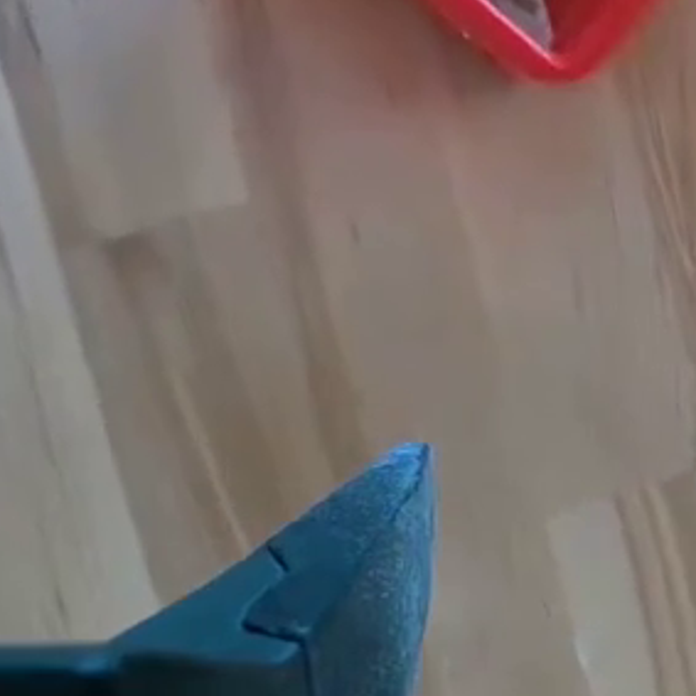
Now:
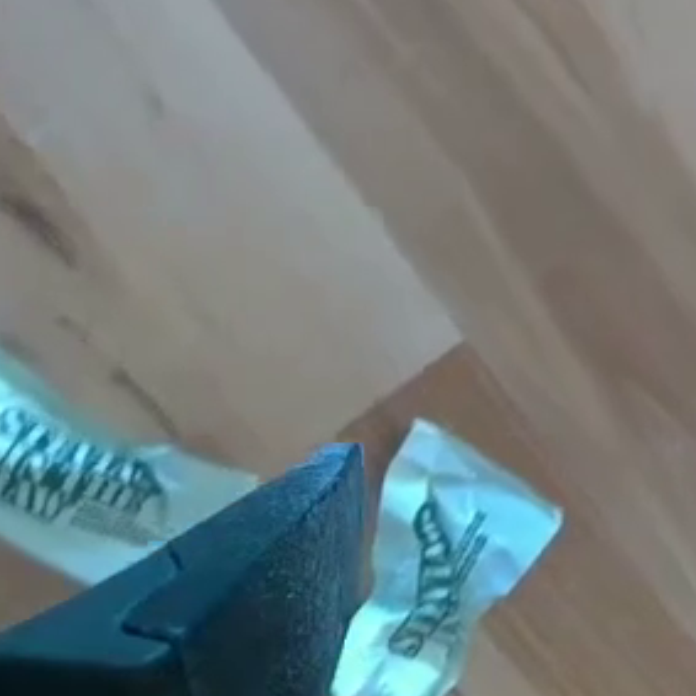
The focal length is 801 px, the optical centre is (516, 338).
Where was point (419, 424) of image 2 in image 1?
out of view
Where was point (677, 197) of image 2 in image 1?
out of view
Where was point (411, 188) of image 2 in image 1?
out of view
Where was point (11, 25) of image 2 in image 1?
out of view
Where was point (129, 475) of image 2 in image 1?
out of view
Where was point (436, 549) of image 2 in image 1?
out of view
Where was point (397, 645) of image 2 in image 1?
out of view
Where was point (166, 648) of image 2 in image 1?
on the gripper
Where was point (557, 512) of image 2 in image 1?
out of view
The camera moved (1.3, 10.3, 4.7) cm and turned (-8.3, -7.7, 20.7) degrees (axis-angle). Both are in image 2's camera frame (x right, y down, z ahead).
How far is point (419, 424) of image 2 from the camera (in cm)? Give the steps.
Match in image 1: out of view, so can't triangulate
Estimated depth: about 15.2 cm
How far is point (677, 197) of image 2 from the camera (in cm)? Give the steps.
Match in image 1: out of view, so can't triangulate
Estimated depth: about 14.8 cm
